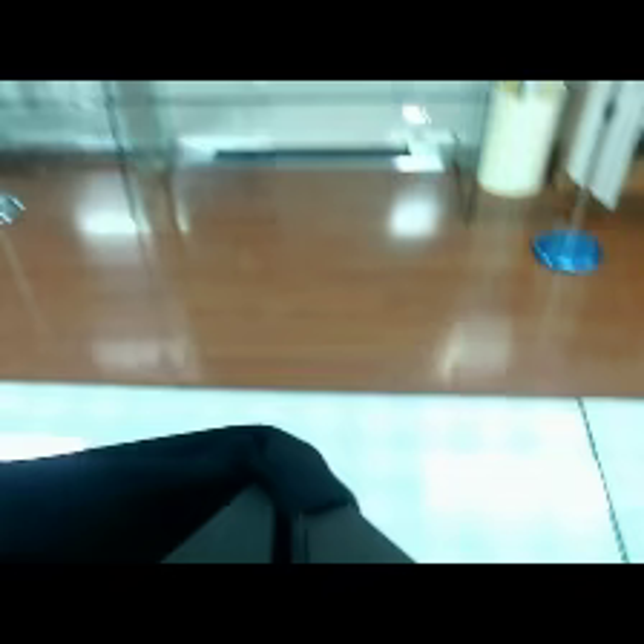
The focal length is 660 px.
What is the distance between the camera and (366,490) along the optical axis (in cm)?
79.6

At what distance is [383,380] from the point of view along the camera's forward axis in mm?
1018

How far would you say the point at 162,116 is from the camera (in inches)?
64.18

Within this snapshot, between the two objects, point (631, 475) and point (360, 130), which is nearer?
point (631, 475)

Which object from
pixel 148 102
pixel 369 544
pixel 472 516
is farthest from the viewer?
pixel 148 102

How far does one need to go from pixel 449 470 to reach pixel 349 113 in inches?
42.86

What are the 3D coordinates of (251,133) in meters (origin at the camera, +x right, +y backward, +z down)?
(-0.070, -1.642, -0.559)

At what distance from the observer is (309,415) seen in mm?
883

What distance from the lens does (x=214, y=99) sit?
160.7cm

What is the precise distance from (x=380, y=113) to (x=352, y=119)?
0.230 ft

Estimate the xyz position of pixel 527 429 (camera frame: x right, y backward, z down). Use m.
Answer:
(0.317, -0.844, 0.092)

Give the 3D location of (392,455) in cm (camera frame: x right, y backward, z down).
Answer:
(14.2, -82.8, 12.3)

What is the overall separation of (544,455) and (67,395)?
64.6 centimetres

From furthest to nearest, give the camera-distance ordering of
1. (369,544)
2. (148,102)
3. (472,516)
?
(148,102), (472,516), (369,544)

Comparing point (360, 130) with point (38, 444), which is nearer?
point (38, 444)

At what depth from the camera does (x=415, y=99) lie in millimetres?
1580

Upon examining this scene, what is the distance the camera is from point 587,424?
0.845 metres

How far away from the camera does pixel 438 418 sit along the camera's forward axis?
2.838 feet

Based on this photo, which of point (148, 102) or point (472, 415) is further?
point (148, 102)

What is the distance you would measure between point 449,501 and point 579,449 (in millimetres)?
183

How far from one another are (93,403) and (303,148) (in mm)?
992

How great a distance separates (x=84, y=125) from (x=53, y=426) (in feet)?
3.407

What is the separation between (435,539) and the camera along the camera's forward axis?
746mm
